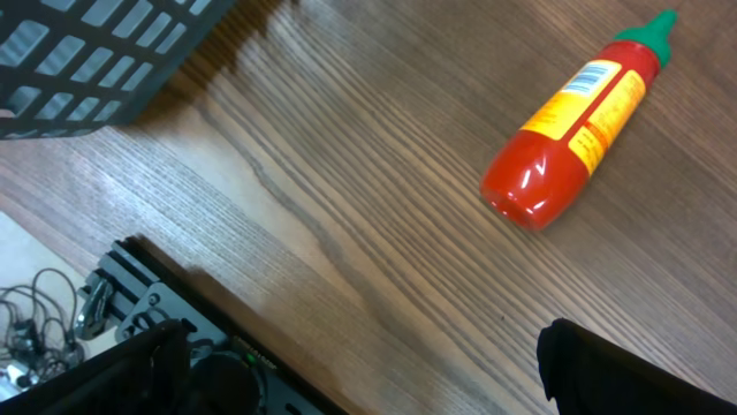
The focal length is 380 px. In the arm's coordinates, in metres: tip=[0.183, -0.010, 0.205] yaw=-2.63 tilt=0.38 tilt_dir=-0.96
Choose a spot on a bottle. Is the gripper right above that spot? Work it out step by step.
Bottle: pixel (544, 166)
Spot straight below the gripper: (379, 227)
Gap right in the picture ≈ 0.112 m
Gap up in the picture ≈ 0.050 m
Picture right, in the arm's axes = (cos(yaw), sin(yaw)) = (cos(-2.63), sin(-2.63)) = (-0.872, -0.490)
Picture up, in the arm's axes = (-sin(yaw), cos(yaw)) = (0.490, -0.872)
Move = gap right × picture right + gap up × picture up = 0.112 × (-0.872, -0.490) + 0.050 × (0.490, -0.872) = (-0.073, -0.098) m
New position = tip + move = (0.183, -0.010) + (-0.073, -0.098) = (0.110, -0.108) m
Length of the move = √((-0.073)² + (-0.098)²) = 0.122 m
Lined up (within 0.02 m)? 0.122 ≥ 0.02, so no
